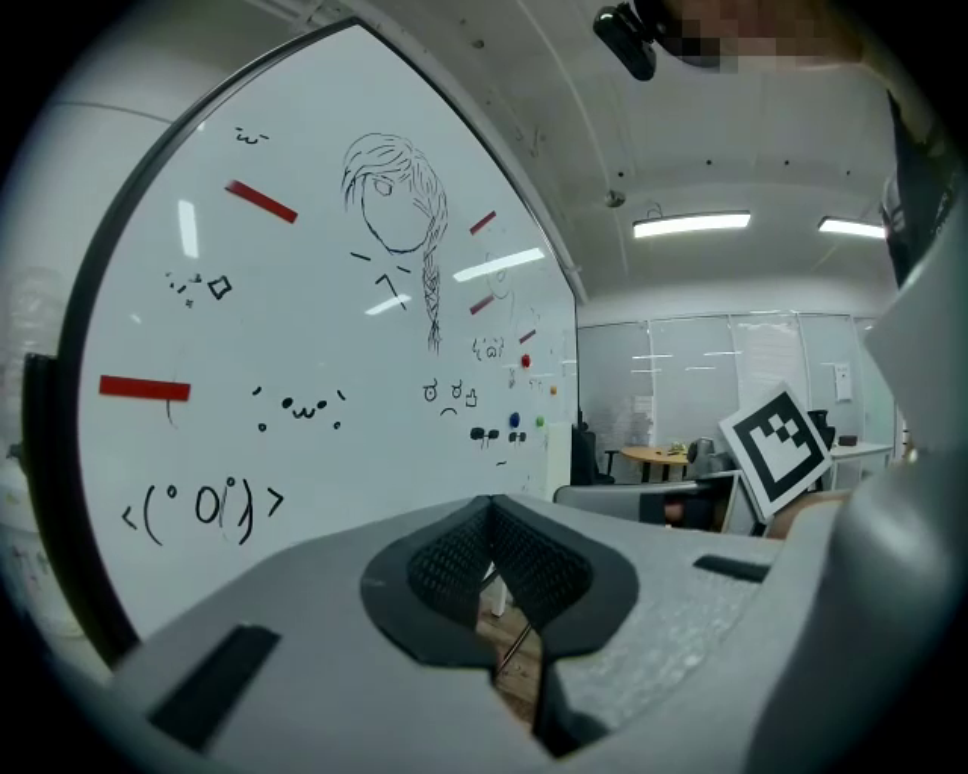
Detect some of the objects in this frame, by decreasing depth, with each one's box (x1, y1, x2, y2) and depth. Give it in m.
round wooden table: [620, 446, 688, 484]; 2.004 m
ceiling light: [454, 248, 546, 283]; 0.402 m

